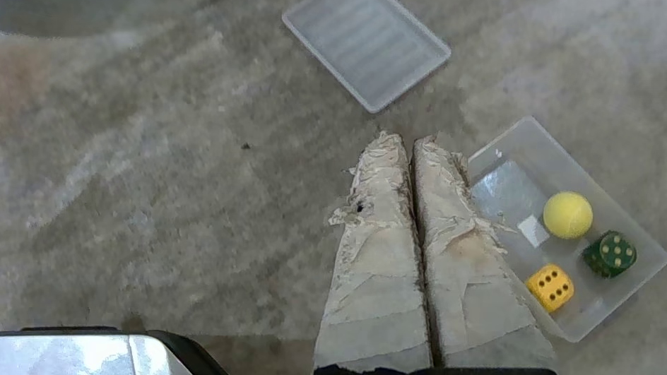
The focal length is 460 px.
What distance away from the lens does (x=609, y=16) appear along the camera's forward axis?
30.12 inches

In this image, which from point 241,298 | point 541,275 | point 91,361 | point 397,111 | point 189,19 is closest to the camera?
point 91,361

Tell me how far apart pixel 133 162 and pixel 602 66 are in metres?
0.809

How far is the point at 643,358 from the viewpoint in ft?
1.899

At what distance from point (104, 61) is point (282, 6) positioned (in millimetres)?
343

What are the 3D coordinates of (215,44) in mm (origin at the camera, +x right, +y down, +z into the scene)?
(-216, -264, 846)

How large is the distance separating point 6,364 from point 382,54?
2.153 feet

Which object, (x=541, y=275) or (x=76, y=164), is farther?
(x=76, y=164)

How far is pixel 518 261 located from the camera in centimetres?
64.0

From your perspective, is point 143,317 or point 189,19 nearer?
point 143,317

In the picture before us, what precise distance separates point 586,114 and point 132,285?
0.764 meters

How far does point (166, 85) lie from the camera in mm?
828

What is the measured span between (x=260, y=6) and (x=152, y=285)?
20.96 inches

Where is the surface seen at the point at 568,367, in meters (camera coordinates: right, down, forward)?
(0.316, 0.242, 0.586)

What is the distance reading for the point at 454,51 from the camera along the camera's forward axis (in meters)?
0.777

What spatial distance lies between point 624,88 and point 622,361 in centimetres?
43.3

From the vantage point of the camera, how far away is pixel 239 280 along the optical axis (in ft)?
2.262

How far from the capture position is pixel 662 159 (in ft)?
2.180

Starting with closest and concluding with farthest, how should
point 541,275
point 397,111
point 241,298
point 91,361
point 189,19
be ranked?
point 91,361, point 541,275, point 241,298, point 397,111, point 189,19

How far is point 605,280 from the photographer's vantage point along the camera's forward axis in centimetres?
60.9

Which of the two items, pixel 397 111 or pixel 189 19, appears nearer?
pixel 397 111

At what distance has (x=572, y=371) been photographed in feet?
1.922

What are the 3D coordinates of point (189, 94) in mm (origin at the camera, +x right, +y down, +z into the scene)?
(-252, -165, 814)
